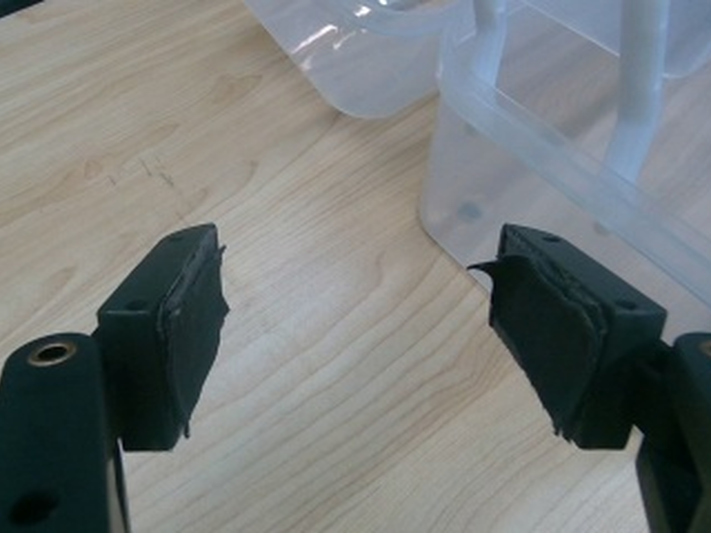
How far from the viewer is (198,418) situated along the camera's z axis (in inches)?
8.31

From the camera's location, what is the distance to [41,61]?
1.064 ft

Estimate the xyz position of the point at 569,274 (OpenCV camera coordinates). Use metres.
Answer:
(0.038, 0.001, 0.087)

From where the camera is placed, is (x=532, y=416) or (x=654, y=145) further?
(x=654, y=145)

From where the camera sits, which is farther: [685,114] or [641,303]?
[685,114]

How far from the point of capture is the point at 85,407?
0.193 ft

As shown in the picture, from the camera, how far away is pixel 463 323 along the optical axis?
23.8cm

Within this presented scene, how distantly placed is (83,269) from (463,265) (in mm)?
199

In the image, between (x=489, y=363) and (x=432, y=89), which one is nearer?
(x=489, y=363)

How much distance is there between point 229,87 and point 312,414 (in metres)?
0.221

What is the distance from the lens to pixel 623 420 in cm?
8.1

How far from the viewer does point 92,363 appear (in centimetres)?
6.7

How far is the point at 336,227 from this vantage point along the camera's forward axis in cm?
26.4

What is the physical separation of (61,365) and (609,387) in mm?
84

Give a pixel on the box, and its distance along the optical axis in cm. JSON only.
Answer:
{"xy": [565, 167], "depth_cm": 15.9}

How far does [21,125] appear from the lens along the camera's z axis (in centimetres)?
29.5

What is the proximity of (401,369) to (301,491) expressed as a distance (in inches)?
2.71

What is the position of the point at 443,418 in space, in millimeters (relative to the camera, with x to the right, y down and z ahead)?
(38, 67, 216)
